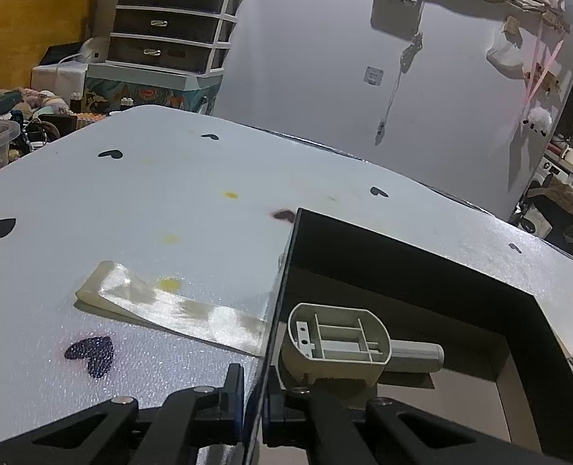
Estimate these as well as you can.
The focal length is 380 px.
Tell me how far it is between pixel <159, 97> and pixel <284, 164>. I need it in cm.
61.8 cm
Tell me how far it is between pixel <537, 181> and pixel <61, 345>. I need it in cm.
147.3 cm
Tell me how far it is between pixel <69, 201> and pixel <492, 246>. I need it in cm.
54.3 cm
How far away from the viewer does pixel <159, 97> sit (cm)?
93.9 cm
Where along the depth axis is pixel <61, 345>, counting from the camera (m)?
0.174 m
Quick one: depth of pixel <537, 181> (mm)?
1159 mm
